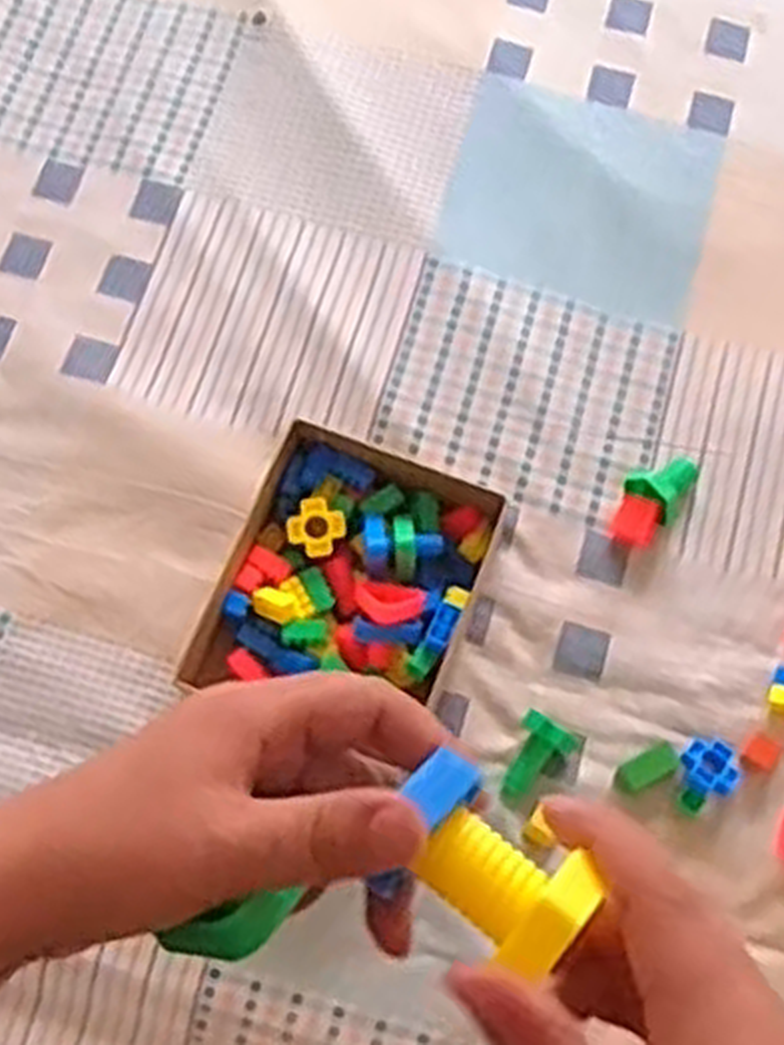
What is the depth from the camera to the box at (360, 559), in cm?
93.0
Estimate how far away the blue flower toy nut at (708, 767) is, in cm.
90.1
